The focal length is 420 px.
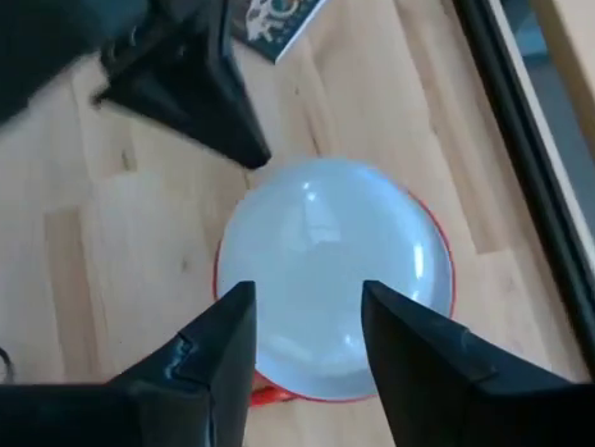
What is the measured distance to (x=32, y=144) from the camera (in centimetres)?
35.1

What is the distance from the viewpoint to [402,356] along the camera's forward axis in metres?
0.08

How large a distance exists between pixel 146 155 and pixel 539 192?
0.33 metres

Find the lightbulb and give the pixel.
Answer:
(335, 272)

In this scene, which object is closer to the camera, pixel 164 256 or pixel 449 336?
pixel 449 336

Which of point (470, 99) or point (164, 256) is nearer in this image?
point (164, 256)

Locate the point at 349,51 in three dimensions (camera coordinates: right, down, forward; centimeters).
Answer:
(4.7, -15.6, 38.3)

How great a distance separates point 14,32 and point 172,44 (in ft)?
0.21

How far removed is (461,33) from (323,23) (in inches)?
5.04

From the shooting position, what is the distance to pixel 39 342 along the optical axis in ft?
1.05

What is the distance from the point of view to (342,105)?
1.222ft

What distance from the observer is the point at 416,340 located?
75 mm

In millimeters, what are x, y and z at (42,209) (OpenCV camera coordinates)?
(-218, -12, 340)

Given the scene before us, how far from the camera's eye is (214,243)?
0.34 m

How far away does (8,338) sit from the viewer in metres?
0.32

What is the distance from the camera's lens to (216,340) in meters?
0.07

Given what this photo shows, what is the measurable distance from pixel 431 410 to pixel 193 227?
0.972 feet

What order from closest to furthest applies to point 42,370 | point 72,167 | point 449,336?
point 449,336 < point 42,370 < point 72,167
